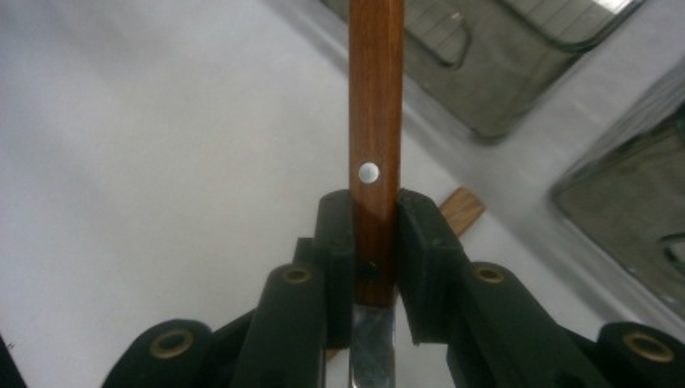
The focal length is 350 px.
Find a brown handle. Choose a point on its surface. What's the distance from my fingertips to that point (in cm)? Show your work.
Where the fingertips would meet: pixel (369, 214), depth ≈ 11.2 cm
Brown handle: pixel (377, 97), depth ≈ 8.0 cm
Ahead = object depth − fingertip depth = 8.0 − 11.2 = -3.2 cm
Right of the fingertips ≈ -0.1 cm
Down from the fingertips ≈ -2.9 cm
Straight-line distance = √(ahead² + right² + down²) = √((-3.2)² + (-0.1)² + (-2.9)²) = 4.3 cm
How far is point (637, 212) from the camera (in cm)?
12.6
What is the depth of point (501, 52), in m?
0.122
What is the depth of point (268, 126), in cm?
19.0
